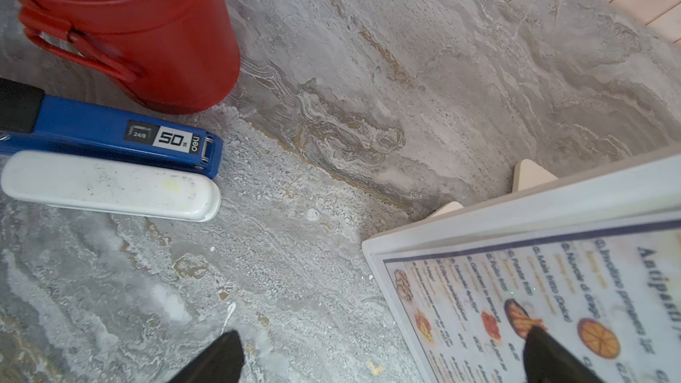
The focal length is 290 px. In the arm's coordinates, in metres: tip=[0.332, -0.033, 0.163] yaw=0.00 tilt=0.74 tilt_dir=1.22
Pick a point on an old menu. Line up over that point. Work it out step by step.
Old menu: pixel (610, 287)
Where the gripper would land: (326, 283)
Error right in the picture: about 0.077 m
Error up in the picture: about 0.016 m
Picture right, in the arm's axes = (cos(yaw), sin(yaw)) = (cos(0.00), sin(0.00)) = (1.000, 0.000)
Picture up, in the arm's axes = (-sin(yaw), cos(yaw)) = (0.000, 1.000)
Move = error right * picture right + error up * picture up = 0.077 * (1.000, 0.000) + 0.016 * (0.000, 1.000) = (0.077, 0.016) m
New position = tip + move = (0.332, -0.033) + (0.077, 0.016) = (0.409, -0.017) m
Length of the move = sqrt(0.077^2 + 0.016^2) = 0.079 m
Lined up already (within 0.02 m)? 0.079 >= 0.02, so no
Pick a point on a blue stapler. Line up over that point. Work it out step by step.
Blue stapler: pixel (77, 131)
Where the gripper would land: (326, 283)
Error right in the picture: about -0.152 m
Error up in the picture: about 0.090 m
Picture right, in the arm's axes = (cos(yaw), sin(yaw)) = (cos(0.00), sin(0.00)) = (1.000, 0.000)
Picture up, in the arm's axes = (-sin(yaw), cos(yaw)) = (0.000, 1.000)
Move = error right * picture right + error up * picture up = -0.152 * (1.000, 0.000) + 0.090 * (0.000, 1.000) = (-0.152, 0.090) m
New position = tip + move = (0.332, -0.033) + (-0.152, 0.090) = (0.180, 0.057) m
Length of the move = sqrt((-0.152)^2 + 0.090^2) = 0.177 m
Lined up already (within 0.02 m)? 0.177 >= 0.02, so no
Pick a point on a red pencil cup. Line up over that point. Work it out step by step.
Red pencil cup: pixel (155, 38)
Where the gripper would land: (326, 283)
Error right in the picture: about -0.102 m
Error up in the picture: about 0.126 m
Picture right, in the arm's axes = (cos(yaw), sin(yaw)) = (cos(0.00), sin(0.00)) = (1.000, 0.000)
Picture up, in the arm's axes = (-sin(yaw), cos(yaw)) = (0.000, 1.000)
Move = error right * picture right + error up * picture up = -0.102 * (1.000, 0.000) + 0.126 * (0.000, 1.000) = (-0.102, 0.126) m
New position = tip + move = (0.332, -0.033) + (-0.102, 0.126) = (0.230, 0.093) m
Length of the move = sqrt((-0.102)^2 + 0.126^2) = 0.162 m
Lined up already (within 0.02 m)? 0.162 >= 0.02, so no
